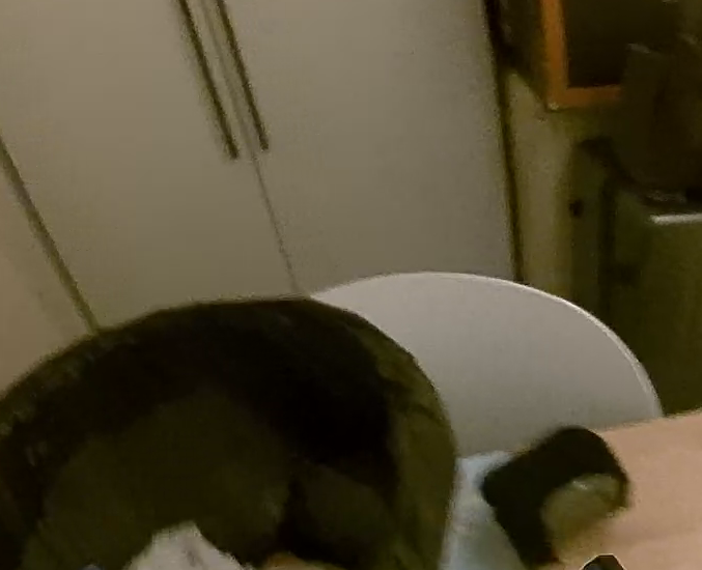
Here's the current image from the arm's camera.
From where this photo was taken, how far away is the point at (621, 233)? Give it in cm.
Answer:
From where the picture was taken, the point at (621, 233) is about 89.2cm away.
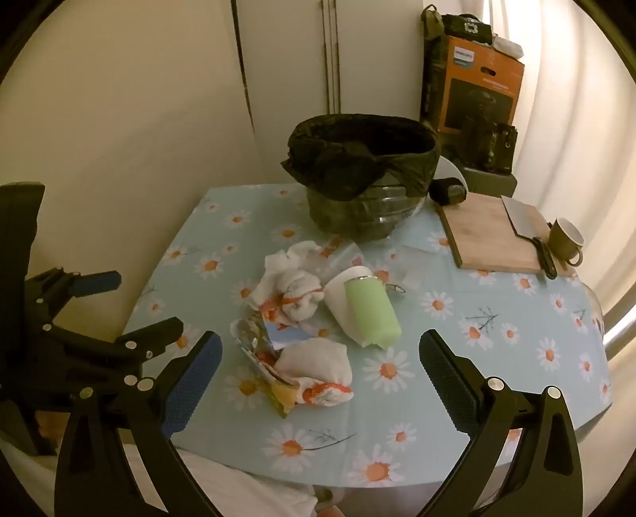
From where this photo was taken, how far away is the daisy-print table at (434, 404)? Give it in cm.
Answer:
From where the picture was taken, the daisy-print table at (434, 404) is about 24.6cm away.
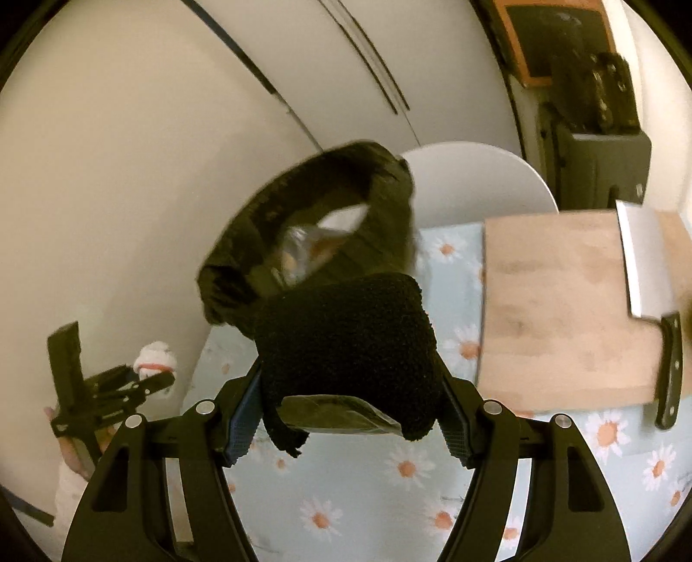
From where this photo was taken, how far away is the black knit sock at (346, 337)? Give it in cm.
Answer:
From where the picture was taken, the black knit sock at (346, 337) is about 8.9cm away.
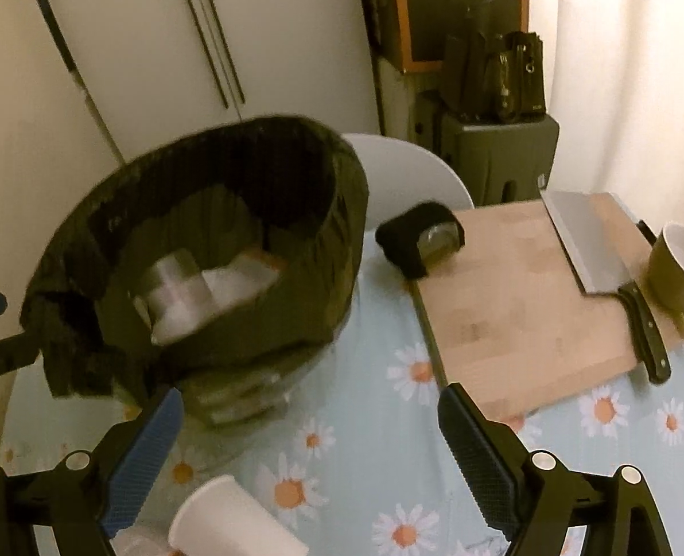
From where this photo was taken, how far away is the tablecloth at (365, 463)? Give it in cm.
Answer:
From where the picture was taken, the tablecloth at (365, 463) is about 26.5cm away.
